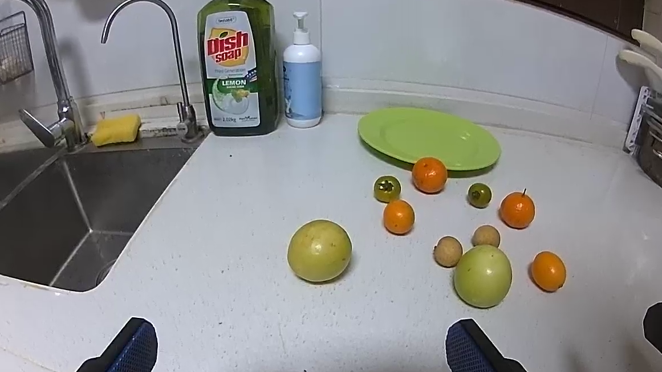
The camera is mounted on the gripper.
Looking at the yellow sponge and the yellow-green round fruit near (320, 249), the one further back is the yellow sponge.
